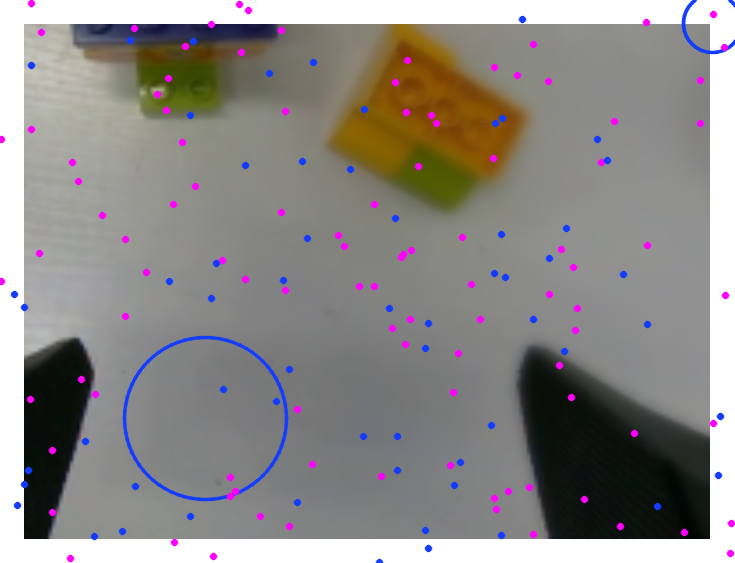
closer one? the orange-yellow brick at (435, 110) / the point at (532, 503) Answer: The orange-yellow brick at (435, 110).
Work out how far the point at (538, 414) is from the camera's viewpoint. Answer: 13.9 cm.
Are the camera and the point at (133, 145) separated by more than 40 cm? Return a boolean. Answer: False
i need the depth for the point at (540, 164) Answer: 35.8 cm.
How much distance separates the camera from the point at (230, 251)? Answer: 32.8 cm.
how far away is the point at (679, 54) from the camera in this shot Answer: 36.8 cm.
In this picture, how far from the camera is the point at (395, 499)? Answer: 36.5 cm.
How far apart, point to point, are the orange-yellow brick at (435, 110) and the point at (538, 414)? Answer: 19.7 cm.
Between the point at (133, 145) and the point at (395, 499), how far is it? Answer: 20.3 cm.
